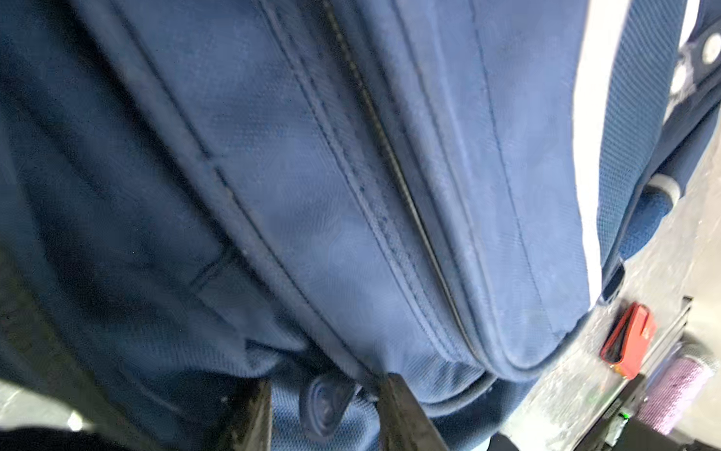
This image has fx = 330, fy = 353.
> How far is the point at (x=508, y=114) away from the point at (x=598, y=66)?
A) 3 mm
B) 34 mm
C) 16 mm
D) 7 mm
B
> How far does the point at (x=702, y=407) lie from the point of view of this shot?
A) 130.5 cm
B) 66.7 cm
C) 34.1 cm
B
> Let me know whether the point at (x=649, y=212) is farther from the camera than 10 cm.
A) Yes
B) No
A
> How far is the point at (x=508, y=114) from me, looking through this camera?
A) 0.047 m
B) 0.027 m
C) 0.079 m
C
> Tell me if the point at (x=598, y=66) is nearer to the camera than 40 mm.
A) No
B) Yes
A
